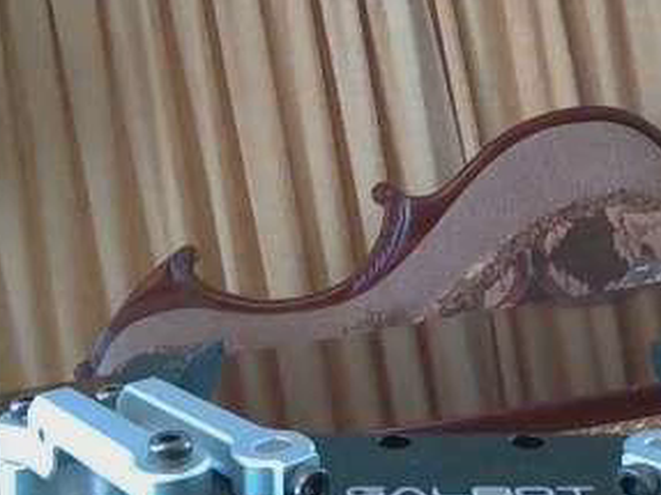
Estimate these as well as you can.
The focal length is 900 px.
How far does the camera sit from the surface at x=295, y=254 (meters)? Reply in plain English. The surface at x=295, y=254 is at a depth of 2.97 meters.
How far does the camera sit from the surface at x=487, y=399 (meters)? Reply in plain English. The surface at x=487, y=399 is at a depth of 0.83 meters.
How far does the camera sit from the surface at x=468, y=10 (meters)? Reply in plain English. The surface at x=468, y=10 is at a depth of 2.86 meters.
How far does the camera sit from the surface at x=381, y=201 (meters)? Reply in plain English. The surface at x=381, y=201 is at a depth of 2.41 meters.
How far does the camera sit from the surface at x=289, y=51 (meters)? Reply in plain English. The surface at x=289, y=51 is at a depth of 2.91 meters.
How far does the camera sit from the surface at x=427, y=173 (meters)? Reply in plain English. The surface at x=427, y=173 is at a depth of 2.84 meters.
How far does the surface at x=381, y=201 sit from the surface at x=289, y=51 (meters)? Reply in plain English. Taking depth into account, the surface at x=289, y=51 and the surface at x=381, y=201 are 0.77 meters apart.
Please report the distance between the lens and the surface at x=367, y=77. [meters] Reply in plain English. Measured from the camera, the surface at x=367, y=77 is 2.87 meters away.
